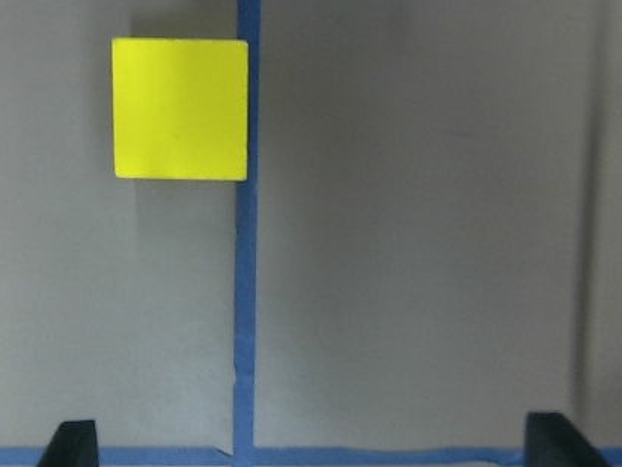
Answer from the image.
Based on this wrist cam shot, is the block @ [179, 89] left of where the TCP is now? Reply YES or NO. YES
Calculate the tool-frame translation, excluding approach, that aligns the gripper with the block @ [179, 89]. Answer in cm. 4.0 to the left, then 8.0 up
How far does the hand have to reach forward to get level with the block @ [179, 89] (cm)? 10.6
